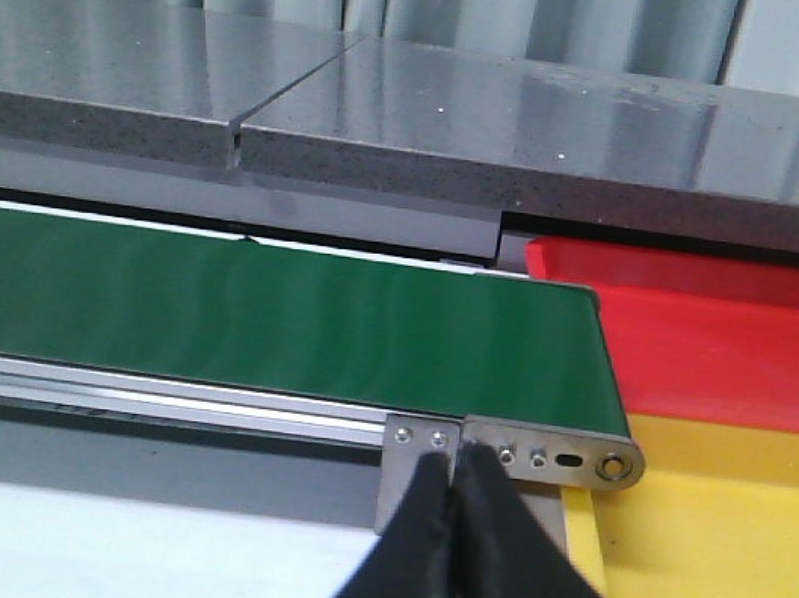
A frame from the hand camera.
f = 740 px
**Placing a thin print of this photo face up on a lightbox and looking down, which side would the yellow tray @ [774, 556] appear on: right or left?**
right

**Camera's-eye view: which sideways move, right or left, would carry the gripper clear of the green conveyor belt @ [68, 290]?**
right

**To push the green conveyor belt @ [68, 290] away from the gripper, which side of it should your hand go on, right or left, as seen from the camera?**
right

